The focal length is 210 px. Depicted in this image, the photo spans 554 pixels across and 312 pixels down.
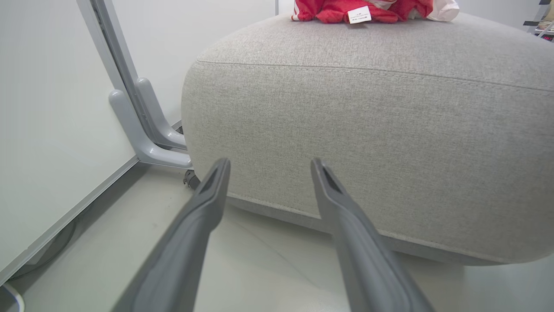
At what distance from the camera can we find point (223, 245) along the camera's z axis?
0.423 metres

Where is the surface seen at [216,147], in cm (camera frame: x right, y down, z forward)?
(-9.0, -0.3, 31.4)

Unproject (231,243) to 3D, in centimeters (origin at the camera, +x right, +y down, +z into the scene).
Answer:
(-9.3, 19.2, 42.6)

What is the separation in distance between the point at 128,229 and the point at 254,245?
28.2 centimetres

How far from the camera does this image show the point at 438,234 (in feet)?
0.878

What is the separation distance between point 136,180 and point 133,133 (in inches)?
5.44

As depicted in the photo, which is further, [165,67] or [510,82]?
[165,67]

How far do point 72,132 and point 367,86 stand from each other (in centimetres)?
51.4

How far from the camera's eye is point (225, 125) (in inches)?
11.30

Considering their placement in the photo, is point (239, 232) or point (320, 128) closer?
point (320, 128)

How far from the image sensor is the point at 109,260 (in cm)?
39.7

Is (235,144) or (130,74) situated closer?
(235,144)

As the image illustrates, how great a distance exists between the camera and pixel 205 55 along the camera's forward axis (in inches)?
11.85

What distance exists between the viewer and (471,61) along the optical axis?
0.665 feet

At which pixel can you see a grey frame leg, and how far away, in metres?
[147,126], 0.556 metres

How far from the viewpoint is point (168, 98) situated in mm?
616

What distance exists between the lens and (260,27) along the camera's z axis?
33.0cm

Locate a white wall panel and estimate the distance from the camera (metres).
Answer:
(52, 130), 0.353 metres

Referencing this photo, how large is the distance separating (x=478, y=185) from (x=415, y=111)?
107mm
